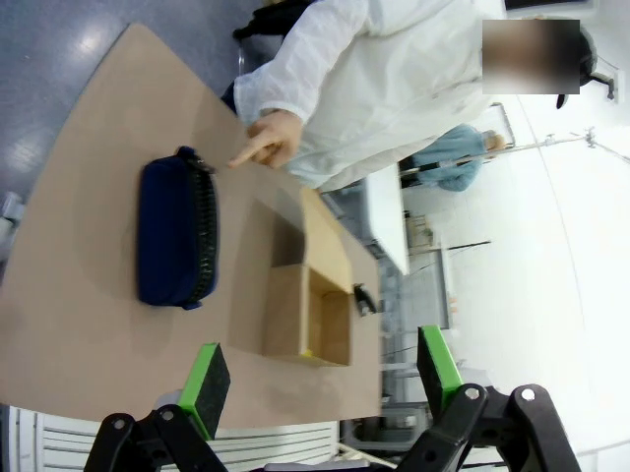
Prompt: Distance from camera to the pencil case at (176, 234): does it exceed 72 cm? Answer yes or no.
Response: No.

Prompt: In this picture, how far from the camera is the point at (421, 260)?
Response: ~458.3 cm.

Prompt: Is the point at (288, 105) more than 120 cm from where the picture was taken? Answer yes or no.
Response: No.

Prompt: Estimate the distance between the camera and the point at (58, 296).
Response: ~32.7 cm.

